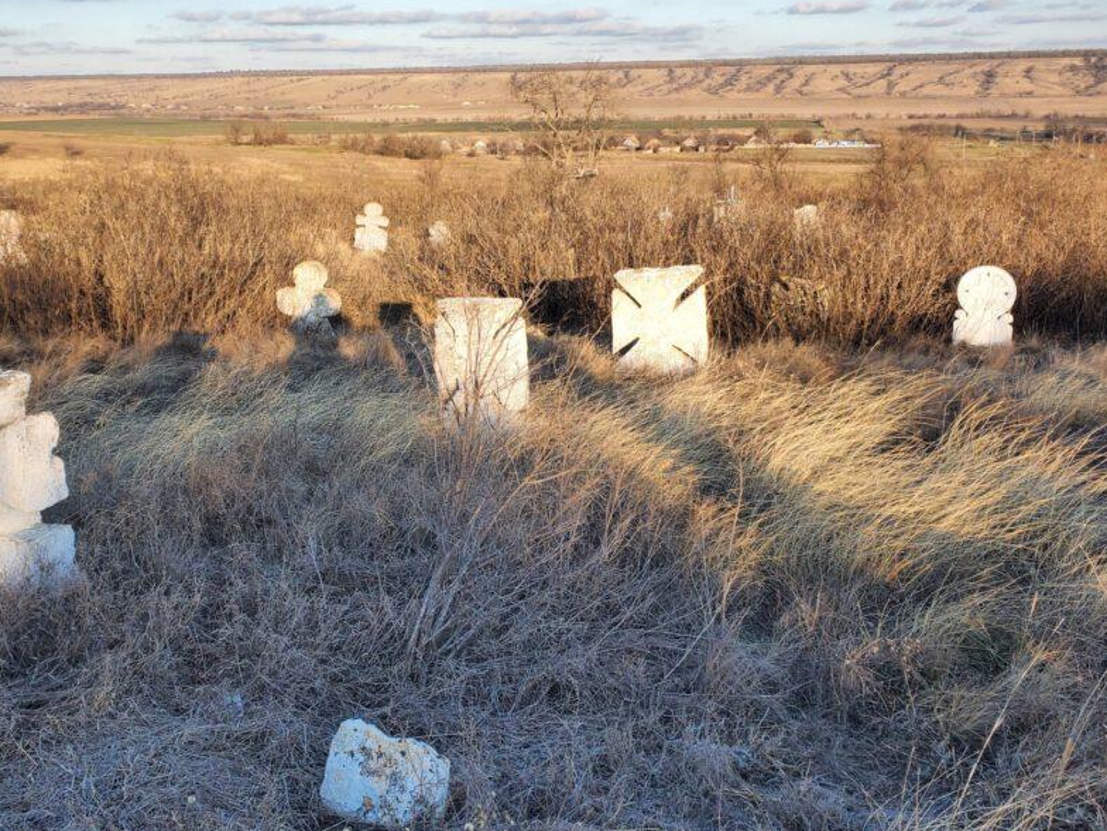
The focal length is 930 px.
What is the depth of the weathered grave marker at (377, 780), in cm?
226.0
